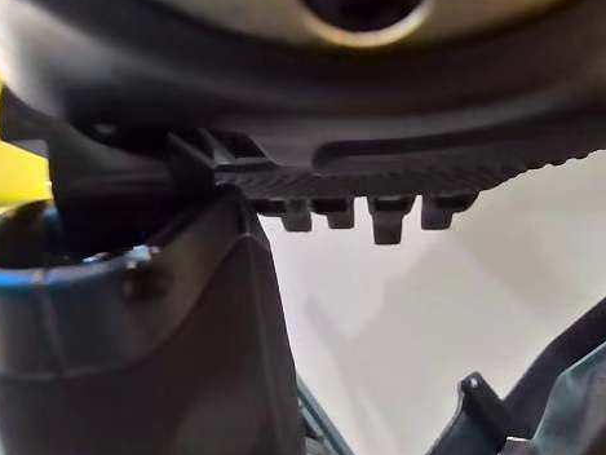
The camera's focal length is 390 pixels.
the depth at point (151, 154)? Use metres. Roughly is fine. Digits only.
0.06
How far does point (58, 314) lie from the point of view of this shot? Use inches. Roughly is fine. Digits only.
2
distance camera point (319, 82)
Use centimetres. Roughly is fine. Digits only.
5
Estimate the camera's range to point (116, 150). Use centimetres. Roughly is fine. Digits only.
6
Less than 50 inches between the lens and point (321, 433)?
yes
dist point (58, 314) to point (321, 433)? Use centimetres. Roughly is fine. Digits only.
59
